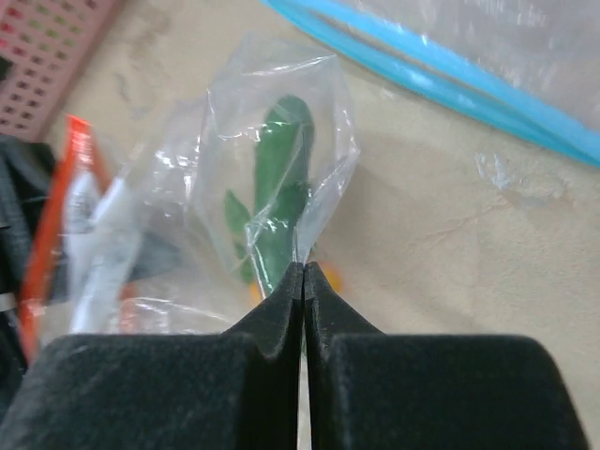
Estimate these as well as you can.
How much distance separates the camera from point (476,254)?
20.3 centimeters
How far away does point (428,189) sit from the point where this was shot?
21.8 centimeters
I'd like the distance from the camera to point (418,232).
21.8 centimeters
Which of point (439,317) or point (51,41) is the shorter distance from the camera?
point (439,317)
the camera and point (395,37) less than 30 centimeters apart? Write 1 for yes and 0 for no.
1
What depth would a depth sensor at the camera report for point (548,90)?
19.5 centimeters
